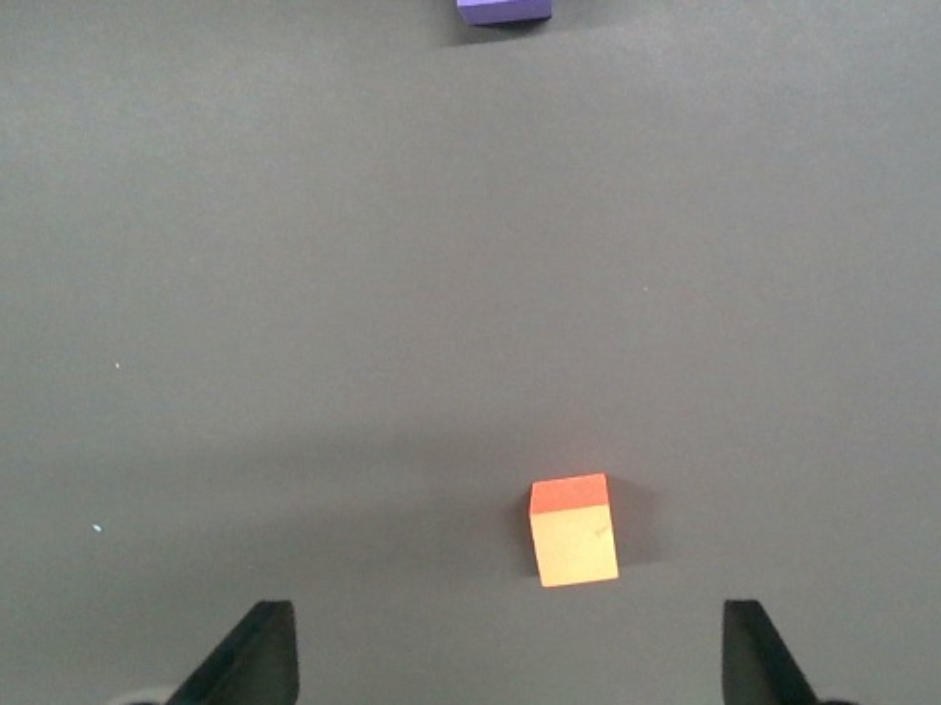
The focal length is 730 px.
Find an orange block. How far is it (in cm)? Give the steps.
Position in the image: (569, 508)
Endpoints: (565, 478), (579, 582)
Apparent size = √((579 - 565)² + (582 - 478)²) = 105 px
Actual size ≈ 8.2 cm
Distance from the camera = focal length × actual size / apparent size = 730 × 8.2 / 105 = 57.0 cm
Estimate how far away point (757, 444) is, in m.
0.590
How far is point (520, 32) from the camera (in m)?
0.518
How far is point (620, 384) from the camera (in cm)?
58.0
